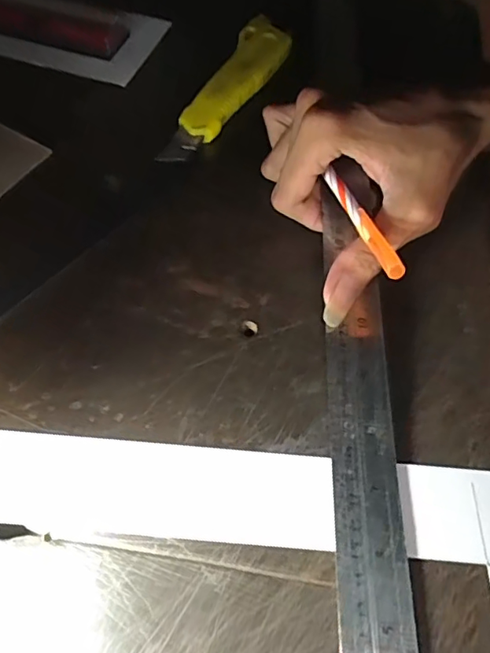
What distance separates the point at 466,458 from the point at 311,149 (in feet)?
0.533

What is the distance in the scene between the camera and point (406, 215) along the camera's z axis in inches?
10.29

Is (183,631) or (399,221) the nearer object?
(183,631)

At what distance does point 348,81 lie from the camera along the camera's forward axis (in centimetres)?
57.7

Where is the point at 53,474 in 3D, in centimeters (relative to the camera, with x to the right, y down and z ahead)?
(-8.4, 6.4, 23.5)

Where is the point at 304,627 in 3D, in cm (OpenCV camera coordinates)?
(2.2, 11.3, 21.5)

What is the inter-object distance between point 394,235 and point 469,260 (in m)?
0.074

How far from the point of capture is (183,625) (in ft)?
0.696

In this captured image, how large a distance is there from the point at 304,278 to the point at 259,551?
140 millimetres

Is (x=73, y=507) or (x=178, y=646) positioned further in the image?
(x=73, y=507)

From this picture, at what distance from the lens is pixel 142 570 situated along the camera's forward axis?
0.720 ft

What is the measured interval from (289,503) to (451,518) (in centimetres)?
6.8

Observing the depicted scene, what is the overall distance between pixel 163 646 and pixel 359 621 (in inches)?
2.95

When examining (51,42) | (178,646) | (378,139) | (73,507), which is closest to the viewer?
(178,646)

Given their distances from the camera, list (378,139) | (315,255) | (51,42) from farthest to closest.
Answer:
(51,42) > (315,255) > (378,139)

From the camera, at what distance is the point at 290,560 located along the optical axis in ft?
0.744

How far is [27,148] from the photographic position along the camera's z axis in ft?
1.075

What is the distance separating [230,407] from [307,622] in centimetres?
9.0

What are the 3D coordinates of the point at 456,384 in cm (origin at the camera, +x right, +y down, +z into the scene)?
(10.4, 2.7, 27.3)

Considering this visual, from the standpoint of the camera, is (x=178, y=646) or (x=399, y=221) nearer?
(x=178, y=646)

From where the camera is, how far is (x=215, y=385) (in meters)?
0.261

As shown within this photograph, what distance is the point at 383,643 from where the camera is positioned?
21.5 centimetres

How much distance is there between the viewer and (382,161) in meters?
0.262
